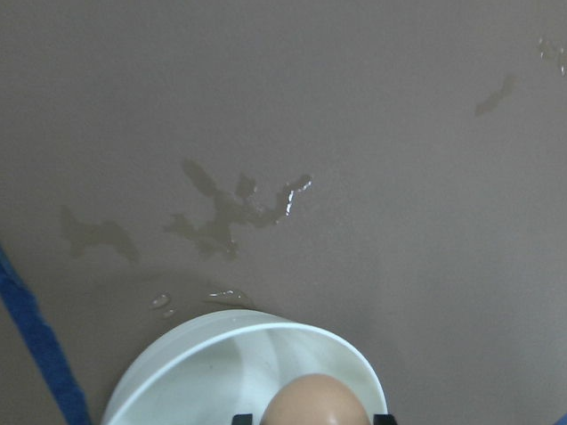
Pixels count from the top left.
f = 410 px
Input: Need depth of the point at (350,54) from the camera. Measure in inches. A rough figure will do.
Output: 8 in
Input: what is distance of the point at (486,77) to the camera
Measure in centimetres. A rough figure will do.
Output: 23 cm
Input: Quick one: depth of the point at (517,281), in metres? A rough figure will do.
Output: 0.27 m
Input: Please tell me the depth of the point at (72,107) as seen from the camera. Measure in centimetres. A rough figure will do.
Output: 15 cm
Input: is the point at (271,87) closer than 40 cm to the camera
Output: yep
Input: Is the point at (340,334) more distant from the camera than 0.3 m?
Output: nope
